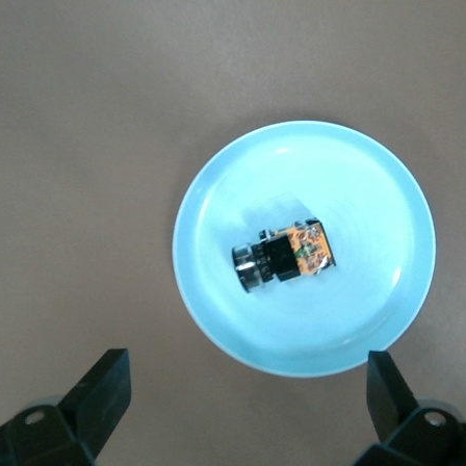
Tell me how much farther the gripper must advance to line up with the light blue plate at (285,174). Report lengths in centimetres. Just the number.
14.0

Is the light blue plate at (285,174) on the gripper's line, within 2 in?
no

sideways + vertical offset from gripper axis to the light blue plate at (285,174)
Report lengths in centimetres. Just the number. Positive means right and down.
(1.9, -8.4)

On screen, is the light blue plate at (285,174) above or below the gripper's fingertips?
above

